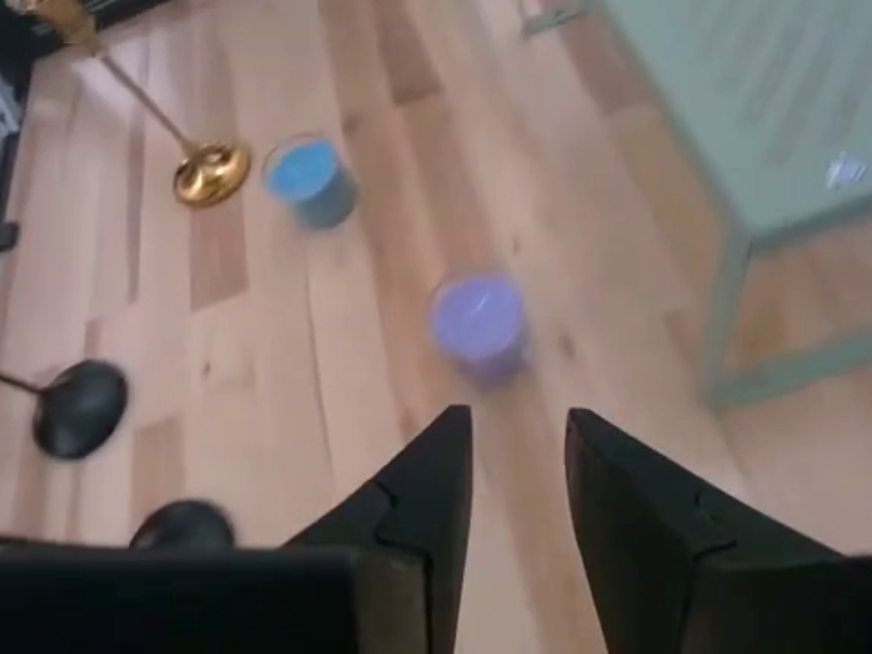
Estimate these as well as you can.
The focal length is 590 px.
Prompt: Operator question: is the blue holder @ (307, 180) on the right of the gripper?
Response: No

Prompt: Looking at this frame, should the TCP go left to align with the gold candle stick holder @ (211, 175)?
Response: Yes

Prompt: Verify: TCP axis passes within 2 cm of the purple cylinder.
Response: No

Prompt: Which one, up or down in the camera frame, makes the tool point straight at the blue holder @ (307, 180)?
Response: Needs to go up.

